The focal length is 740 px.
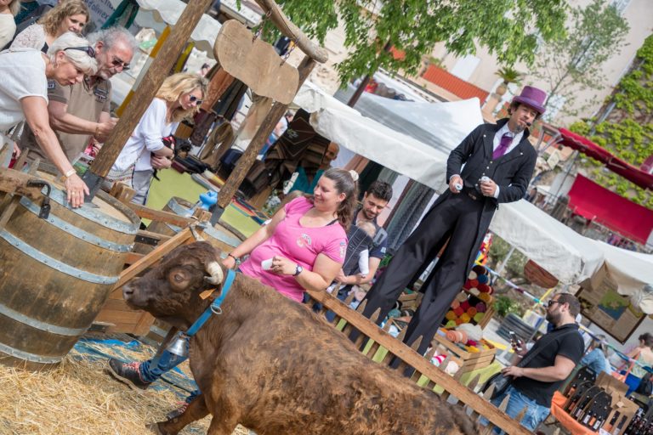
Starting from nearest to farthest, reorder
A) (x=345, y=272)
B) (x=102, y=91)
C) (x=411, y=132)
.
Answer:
(x=102, y=91) < (x=345, y=272) < (x=411, y=132)

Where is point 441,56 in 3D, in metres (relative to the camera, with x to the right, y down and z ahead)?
(8.22, -11.50, 52.62)

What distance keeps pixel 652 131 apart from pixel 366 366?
110 ft

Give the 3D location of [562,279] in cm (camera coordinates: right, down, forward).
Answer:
(277, 73, 867)

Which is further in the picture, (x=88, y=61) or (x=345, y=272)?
(x=345, y=272)

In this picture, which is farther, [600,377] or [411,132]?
[411,132]

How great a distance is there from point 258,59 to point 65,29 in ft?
5.97

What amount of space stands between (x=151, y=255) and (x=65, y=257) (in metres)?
0.88

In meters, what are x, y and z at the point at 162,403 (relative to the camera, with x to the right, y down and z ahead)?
(-1.06, 1.20, 4.77)

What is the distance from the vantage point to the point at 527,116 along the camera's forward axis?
6.25 m

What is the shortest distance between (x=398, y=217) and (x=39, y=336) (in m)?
9.74

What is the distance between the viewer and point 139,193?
6.36 m

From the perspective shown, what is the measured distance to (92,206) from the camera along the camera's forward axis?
428cm

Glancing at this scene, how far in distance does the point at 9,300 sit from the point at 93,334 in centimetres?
119

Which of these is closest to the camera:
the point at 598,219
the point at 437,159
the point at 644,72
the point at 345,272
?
the point at 345,272

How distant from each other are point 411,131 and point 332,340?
34.1 ft

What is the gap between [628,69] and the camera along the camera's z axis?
1529 inches

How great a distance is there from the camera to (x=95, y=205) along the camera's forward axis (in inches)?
173

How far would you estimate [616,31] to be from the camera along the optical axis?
4194cm

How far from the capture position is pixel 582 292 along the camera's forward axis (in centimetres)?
1742

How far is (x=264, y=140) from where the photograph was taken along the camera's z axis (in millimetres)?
5887

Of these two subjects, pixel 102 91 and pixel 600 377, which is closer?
pixel 102 91

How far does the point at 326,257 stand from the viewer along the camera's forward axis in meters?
4.76
